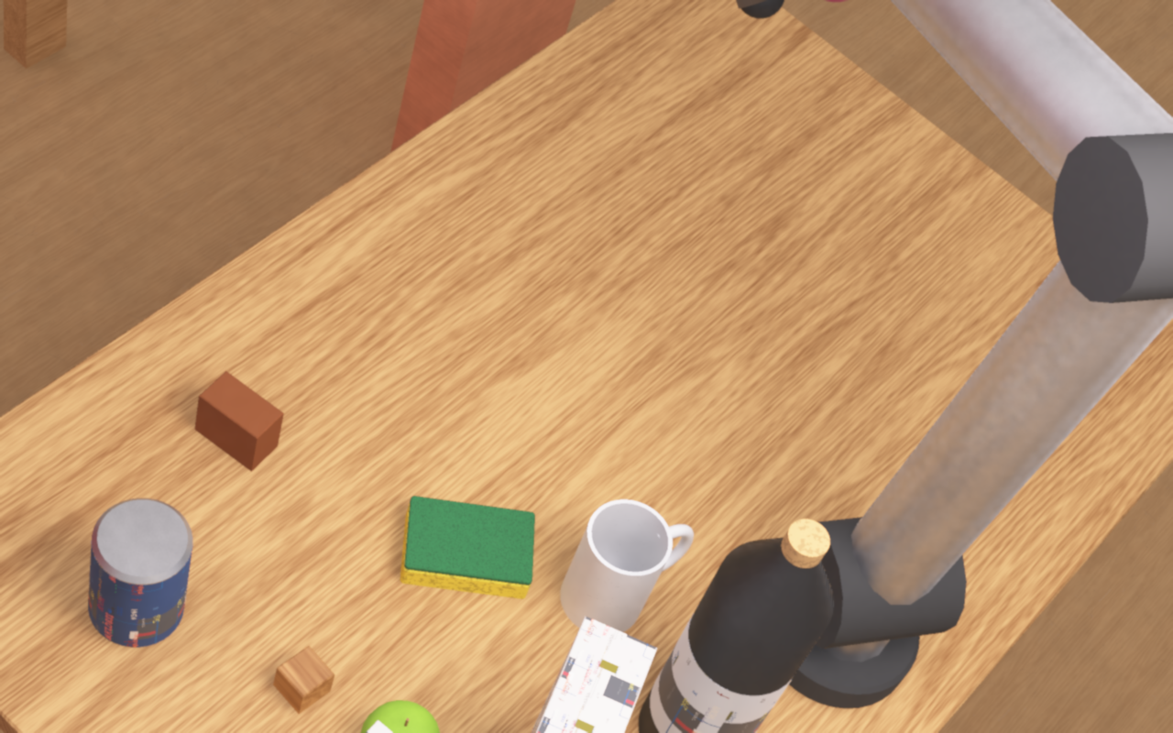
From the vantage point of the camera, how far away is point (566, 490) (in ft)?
5.730

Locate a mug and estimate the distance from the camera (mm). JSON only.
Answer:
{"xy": [626, 549], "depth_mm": 1682}

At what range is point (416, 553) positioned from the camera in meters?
1.642

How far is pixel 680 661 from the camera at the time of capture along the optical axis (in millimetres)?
1525

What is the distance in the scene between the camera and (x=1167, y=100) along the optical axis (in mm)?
3524

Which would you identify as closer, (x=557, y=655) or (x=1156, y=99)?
(x=557, y=655)

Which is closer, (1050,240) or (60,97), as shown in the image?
(1050,240)

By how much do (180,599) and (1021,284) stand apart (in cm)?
90.8

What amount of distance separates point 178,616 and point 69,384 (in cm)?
24.8

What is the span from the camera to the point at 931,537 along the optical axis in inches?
58.89

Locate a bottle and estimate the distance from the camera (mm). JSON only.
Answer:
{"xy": [745, 637], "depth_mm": 1432}

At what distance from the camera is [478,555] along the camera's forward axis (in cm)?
165.4

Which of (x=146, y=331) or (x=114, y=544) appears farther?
(x=146, y=331)

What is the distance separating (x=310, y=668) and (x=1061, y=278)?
0.654 metres

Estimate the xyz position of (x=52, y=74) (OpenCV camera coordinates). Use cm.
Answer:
(-79.0, -43.2, 299.9)

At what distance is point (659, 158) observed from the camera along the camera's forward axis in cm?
199.5

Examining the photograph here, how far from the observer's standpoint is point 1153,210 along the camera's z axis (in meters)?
1.152

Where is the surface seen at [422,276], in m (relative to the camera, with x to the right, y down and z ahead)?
(-0.149, -0.082, 1.845)

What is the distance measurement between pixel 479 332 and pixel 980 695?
3.963ft
